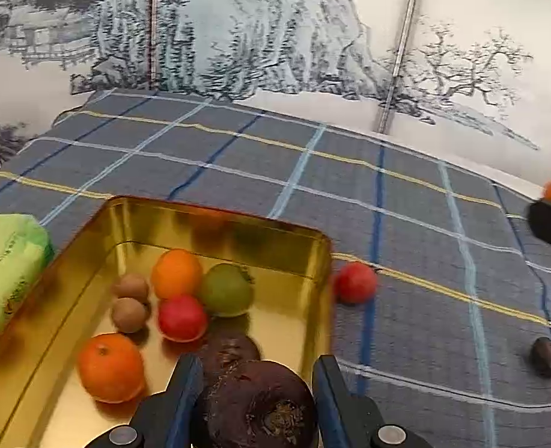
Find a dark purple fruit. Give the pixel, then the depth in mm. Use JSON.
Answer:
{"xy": [256, 427], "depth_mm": 86}

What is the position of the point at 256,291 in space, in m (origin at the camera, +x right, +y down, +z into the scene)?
(-0.014, 0.052, 0.280)

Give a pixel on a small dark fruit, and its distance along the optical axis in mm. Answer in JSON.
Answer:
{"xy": [547, 356], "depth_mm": 235}

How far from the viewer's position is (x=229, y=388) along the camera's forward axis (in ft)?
0.305

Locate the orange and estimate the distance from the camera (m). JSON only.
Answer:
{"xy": [111, 367], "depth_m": 0.174}

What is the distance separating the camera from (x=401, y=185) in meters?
0.472

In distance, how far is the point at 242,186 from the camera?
40.7 cm

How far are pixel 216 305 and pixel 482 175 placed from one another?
0.548 metres

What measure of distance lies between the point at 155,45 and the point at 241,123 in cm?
30.3

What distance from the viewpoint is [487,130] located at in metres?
0.703

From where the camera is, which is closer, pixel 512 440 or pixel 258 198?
pixel 512 440

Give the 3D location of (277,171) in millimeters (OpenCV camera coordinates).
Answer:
(3, -64, 448)

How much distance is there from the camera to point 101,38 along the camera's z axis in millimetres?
649

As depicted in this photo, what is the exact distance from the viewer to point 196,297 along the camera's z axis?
0.244 metres

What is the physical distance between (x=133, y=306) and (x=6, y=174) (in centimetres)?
31.2

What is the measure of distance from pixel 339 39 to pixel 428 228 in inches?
17.83

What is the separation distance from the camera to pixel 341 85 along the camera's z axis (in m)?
0.715

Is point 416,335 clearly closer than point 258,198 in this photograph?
Yes

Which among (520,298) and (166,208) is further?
(520,298)

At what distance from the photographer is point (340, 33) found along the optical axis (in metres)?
0.651
